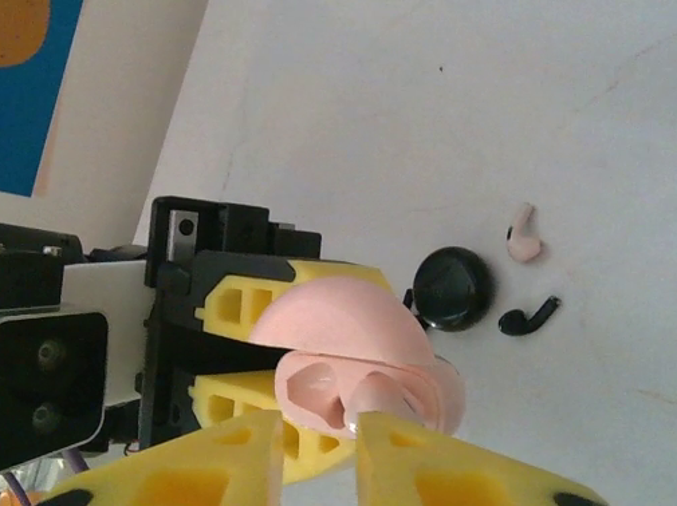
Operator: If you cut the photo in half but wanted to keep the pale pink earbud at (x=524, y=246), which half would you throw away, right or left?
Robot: Left.
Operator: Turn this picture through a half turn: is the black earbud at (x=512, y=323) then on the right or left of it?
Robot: Left.
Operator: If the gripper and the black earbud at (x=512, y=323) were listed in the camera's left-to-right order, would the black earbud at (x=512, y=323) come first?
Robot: No.
